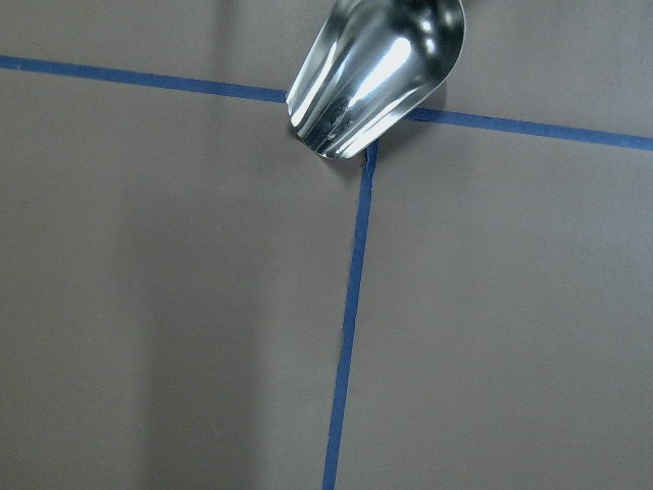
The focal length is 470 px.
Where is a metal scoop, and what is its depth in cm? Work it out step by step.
Position in the image: (382, 53)
Edge pixels: (316, 40), (426, 96)
Size in the image = √((426 - 316)² + (96 - 40)²) = 123 px
Real size ≈ 9.0 cm
Distance = focal length × real size / size in the image = 470 × 9.0 / 123 = 34.4 cm
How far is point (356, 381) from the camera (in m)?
0.38
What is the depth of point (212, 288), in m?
0.38
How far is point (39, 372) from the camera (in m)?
0.37
